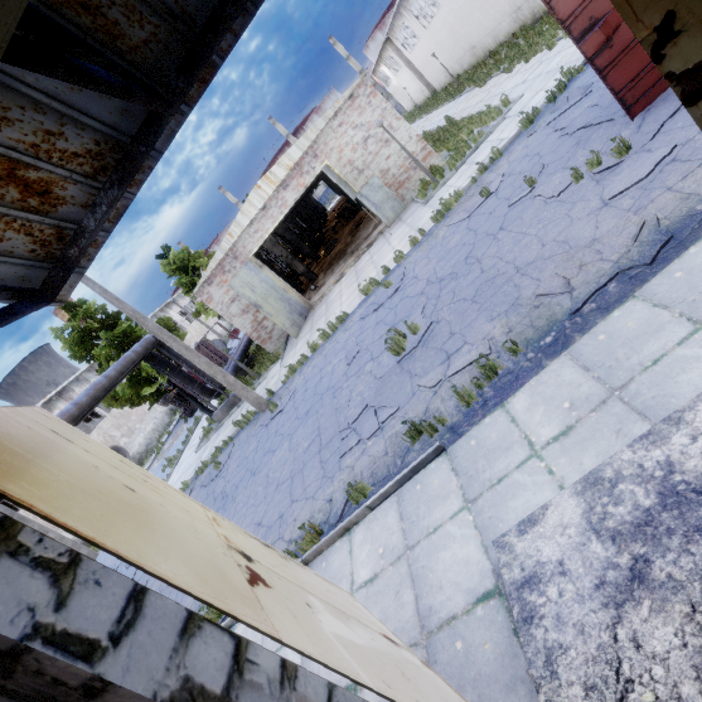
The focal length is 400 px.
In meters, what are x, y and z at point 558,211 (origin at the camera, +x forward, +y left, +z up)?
(7.42, -3.81, 2.59)

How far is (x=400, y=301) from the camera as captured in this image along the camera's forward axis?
36.1 feet

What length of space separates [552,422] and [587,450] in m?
0.56

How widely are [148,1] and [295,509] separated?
7959 millimetres

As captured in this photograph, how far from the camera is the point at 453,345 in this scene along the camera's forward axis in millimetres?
7356

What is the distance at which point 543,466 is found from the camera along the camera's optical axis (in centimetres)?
436

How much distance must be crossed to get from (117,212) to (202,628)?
234 centimetres

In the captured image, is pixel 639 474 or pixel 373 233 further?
pixel 373 233

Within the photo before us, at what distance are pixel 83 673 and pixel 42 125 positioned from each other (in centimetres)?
226

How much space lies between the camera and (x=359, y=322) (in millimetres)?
12750

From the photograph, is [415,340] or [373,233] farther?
[373,233]

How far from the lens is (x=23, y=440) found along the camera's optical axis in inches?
88.0

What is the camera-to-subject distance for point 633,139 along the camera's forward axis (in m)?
6.92

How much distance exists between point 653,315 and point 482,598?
11.3 feet

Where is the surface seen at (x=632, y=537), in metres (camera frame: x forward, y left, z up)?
(3.19, -2.12, -1.40)

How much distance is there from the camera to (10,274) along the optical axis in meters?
2.32

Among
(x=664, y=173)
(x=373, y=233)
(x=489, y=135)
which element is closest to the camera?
(x=664, y=173)

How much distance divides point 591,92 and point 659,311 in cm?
832

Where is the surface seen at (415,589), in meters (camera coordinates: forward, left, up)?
(4.68, -0.71, -2.66)

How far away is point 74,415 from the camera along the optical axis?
12700 mm

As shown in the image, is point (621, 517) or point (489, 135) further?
point (489, 135)

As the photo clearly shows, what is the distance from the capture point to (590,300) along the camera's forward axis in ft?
17.6

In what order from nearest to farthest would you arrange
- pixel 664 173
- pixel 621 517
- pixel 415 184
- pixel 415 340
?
1. pixel 621 517
2. pixel 664 173
3. pixel 415 340
4. pixel 415 184
